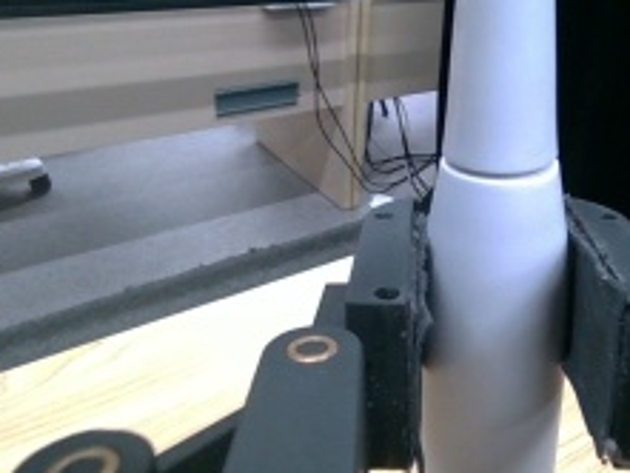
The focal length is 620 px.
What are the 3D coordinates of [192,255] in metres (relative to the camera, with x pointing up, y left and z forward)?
(-0.045, 0.296, 1.629)

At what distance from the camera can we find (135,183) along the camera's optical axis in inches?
76.24

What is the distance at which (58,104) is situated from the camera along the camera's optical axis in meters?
1.31

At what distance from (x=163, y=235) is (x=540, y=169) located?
1.67 m

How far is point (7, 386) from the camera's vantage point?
42.9cm

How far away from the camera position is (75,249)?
1.65 m

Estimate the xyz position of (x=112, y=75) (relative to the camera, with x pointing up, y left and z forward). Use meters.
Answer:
(0.328, 0.400, 1.331)

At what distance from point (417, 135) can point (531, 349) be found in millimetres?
2228

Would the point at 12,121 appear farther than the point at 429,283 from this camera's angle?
Yes

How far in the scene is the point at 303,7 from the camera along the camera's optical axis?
1440 mm

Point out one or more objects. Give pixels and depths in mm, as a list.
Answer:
- toothbrush handle (491, 346): 91 mm

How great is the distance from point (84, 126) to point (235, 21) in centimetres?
38.5

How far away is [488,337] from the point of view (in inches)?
3.58

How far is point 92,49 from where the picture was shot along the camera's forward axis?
50.61 inches

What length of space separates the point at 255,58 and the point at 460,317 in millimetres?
1444

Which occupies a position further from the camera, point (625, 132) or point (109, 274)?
point (109, 274)

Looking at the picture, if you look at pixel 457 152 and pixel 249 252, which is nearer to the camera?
pixel 457 152

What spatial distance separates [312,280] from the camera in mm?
521
